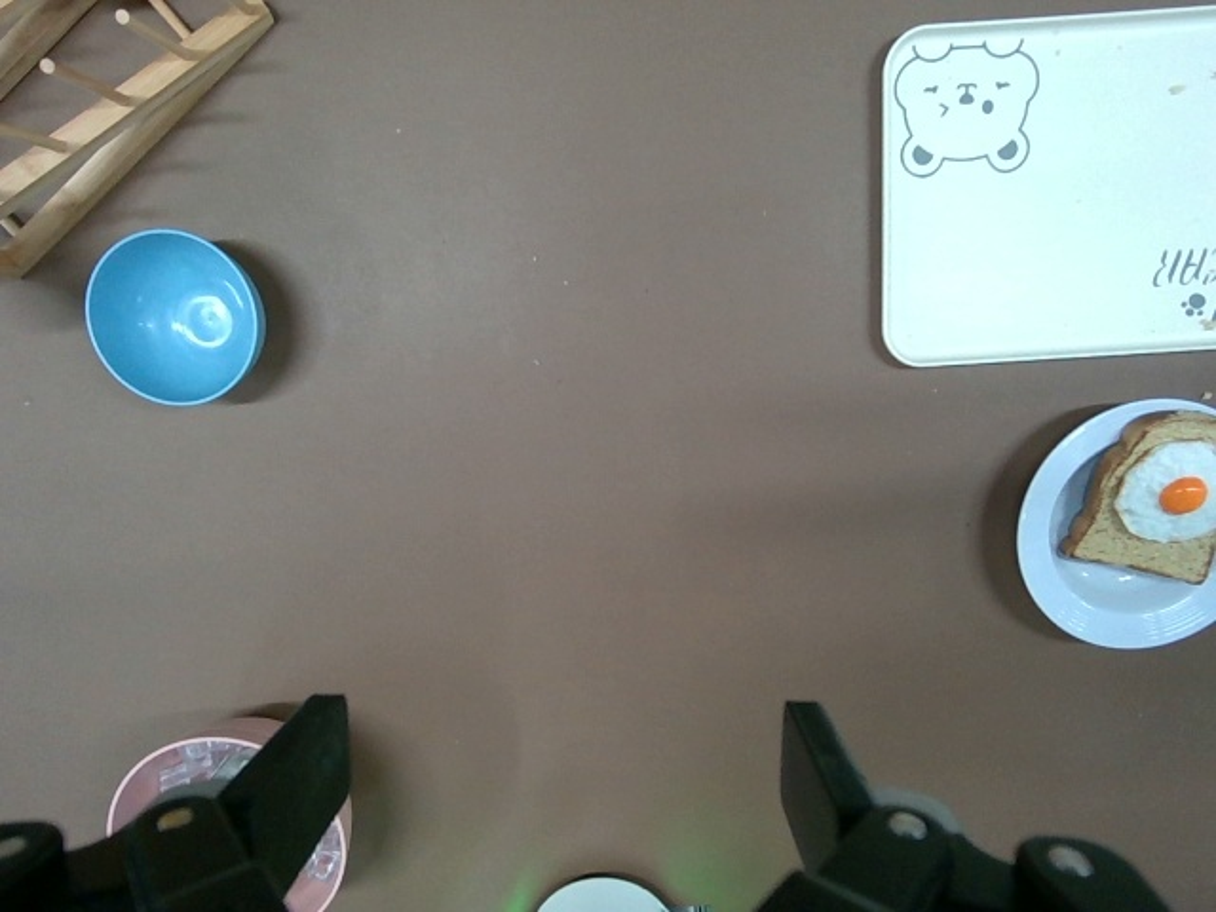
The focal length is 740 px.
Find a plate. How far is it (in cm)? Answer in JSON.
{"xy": [1112, 607], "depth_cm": 64.3}
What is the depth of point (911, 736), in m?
0.690
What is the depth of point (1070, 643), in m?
0.675
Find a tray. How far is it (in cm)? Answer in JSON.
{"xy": [1049, 189], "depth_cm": 60.1}
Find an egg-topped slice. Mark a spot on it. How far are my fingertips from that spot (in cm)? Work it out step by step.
Where the fingertips would meet: at (567, 743), depth ≈ 16.4 cm
Egg-topped slice: at (1167, 493), depth ≈ 59.6 cm
Forward = object depth - fingertip depth = 59.6 - 16.4 = 43.2 cm
Right of the fingertips ≈ 46.2 cm
Down from the fingertips ≈ -3.9 cm
Straight-line distance = √(forward² + right² + down²) = √(43.2² + 46.2² + (-3.9)²) = 63.4 cm
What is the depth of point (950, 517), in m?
0.654
